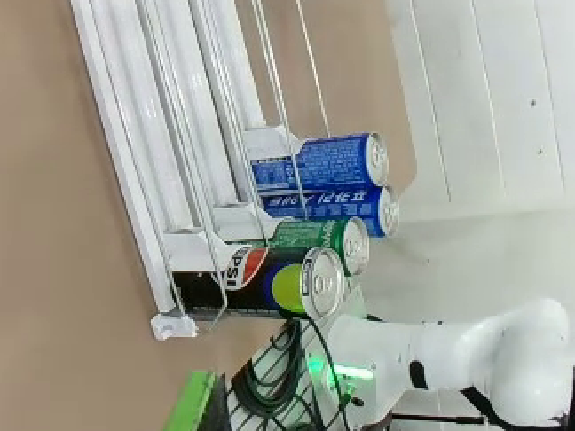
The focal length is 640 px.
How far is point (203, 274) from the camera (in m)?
0.51
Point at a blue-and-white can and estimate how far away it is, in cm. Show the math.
Position in the image: (346, 160)
Opposite edges: (253, 169), (387, 158)
Size in the image = √((387 − 253)² + (169 − 158)²) = 134 px
True size ≈ 13.4 cm
Distance = focal length × true size ÷ size in the image = 640 × 13.4 ÷ 134 = 64.0 cm
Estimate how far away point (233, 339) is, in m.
0.62
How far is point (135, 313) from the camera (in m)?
0.50
